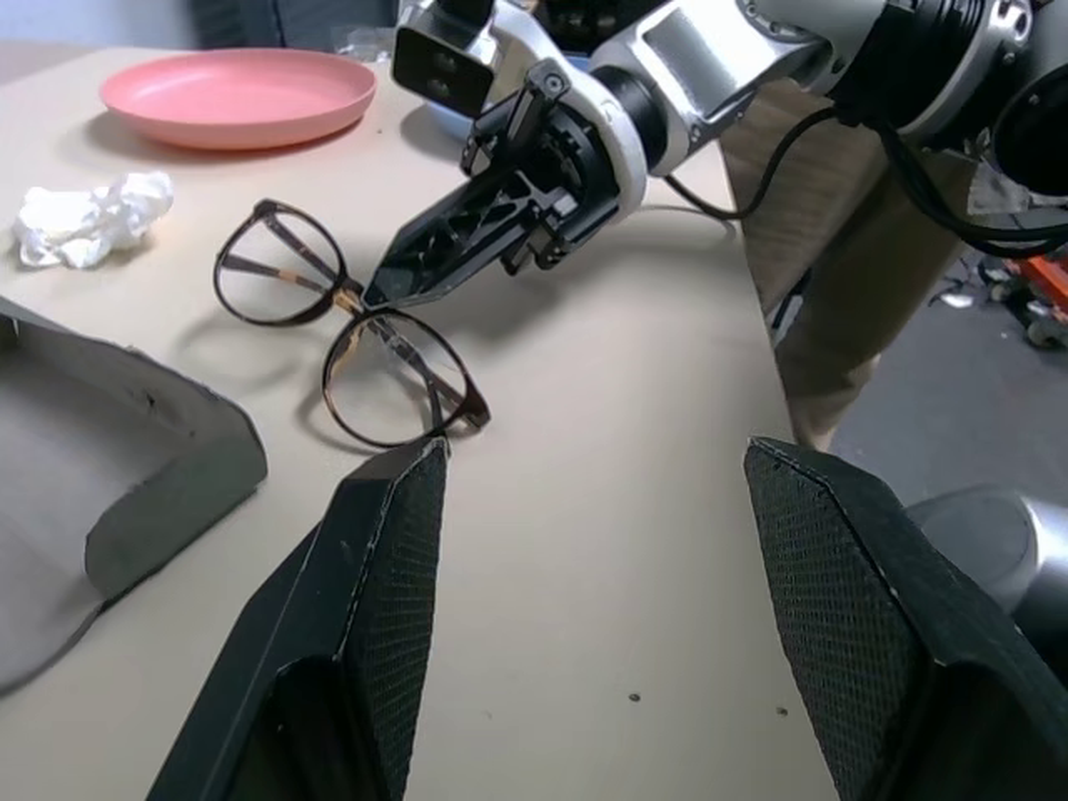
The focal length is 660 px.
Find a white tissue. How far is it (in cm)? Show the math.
Location: (72, 229)
Edges: (16, 234), (165, 213)
Apparent span = sqrt((165 - 16)^2 + (234 - 213)^2) = 150 px
Physical span ≈ 7.4 cm
Depth = focal length * physical span / apparent span = 660 * 7.4 / 150 = 32.6 cm
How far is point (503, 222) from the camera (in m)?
0.25
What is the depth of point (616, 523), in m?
0.20
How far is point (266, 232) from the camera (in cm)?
34.8
